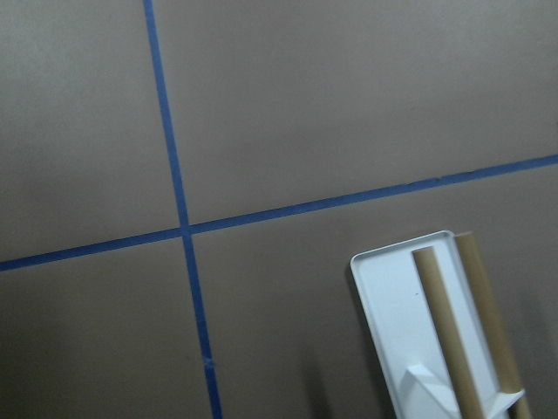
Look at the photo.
Find the depth of the surface at (422, 336). (in mm) Leave out the unit.

395

What's the depth to the surface at (112, 195)? (in mm) Leave out the unit.

429

Estimate the distance between the camera and the surface at (170, 128). (in mm) Leave out the unit.

434

From the camera, how far is the surface at (232, 298)? (in mm) Leave out the unit.

410

Tell me how far into the scene the surface at (82, 285) sits, measured from the camera. (in mm) Leave out the unit.

419

Estimate how far from the lens the surface at (365, 308) is. (in mm) Leave out the unit.

399

Say the depth of the surface at (200, 219). (in mm) Leave out the unit.

421

